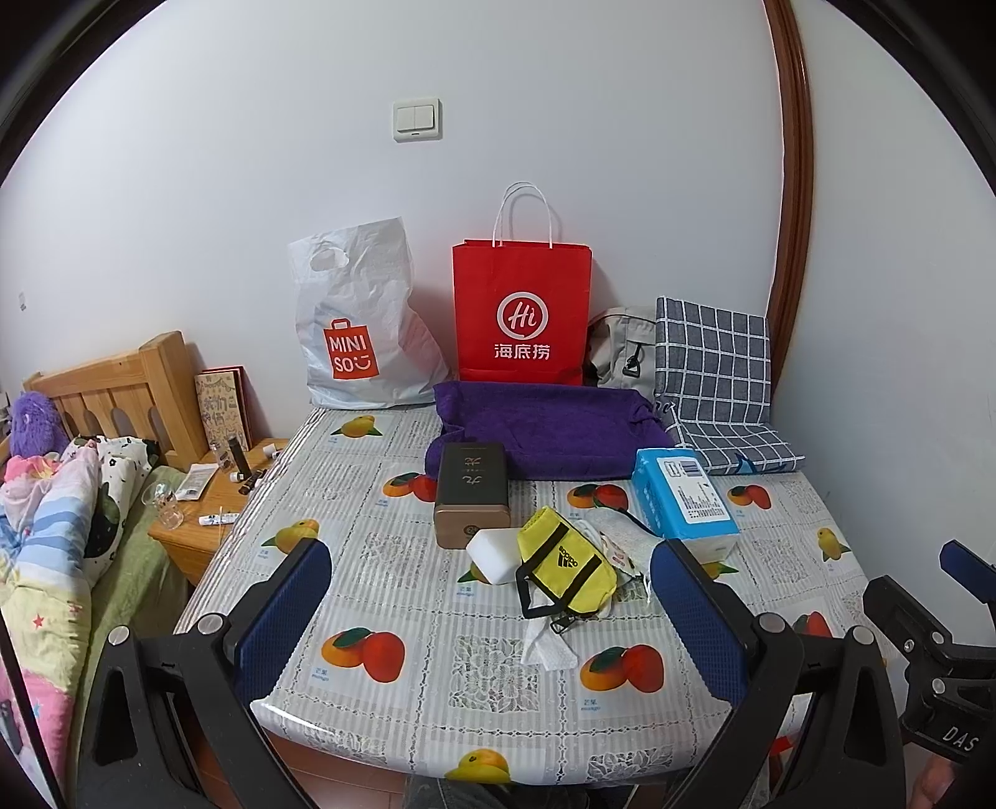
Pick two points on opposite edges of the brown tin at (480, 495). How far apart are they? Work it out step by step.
Physical size ~ 7.7 cm
Opposite edges: (436, 495), (508, 495)
Apparent size = 508 - 436 = 72 px
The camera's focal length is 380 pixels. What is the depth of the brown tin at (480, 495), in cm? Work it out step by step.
Distance from the camera = focal length * physical size / apparent size = 380 * 7.7 / 72 = 40.6 cm
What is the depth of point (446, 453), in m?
0.47
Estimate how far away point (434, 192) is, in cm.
60.6
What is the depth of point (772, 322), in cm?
69.0
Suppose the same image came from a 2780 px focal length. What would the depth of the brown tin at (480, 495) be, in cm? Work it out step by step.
Distance from the camera = focal length * physical size / apparent size = 2780 * 7.7 / 72 = 297.3 cm
